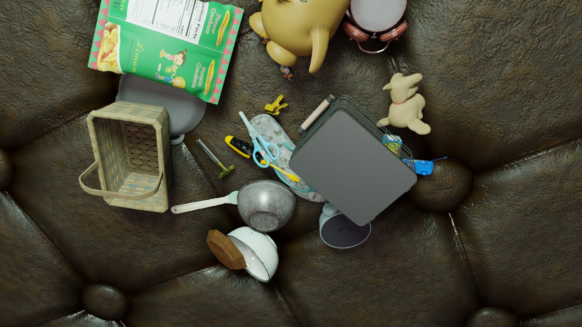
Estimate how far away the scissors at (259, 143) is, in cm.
91.5
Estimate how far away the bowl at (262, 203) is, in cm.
98.8
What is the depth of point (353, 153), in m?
0.794
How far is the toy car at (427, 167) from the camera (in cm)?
95.2
